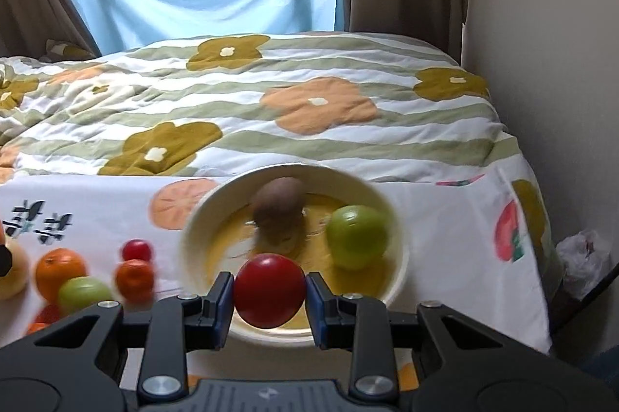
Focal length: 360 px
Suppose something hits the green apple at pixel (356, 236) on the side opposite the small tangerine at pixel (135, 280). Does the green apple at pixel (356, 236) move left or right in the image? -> left
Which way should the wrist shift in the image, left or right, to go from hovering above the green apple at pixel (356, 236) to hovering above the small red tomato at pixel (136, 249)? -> left
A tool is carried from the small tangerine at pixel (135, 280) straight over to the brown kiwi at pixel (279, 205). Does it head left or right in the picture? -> right
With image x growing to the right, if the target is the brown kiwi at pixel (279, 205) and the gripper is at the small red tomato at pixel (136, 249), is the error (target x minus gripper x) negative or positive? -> positive
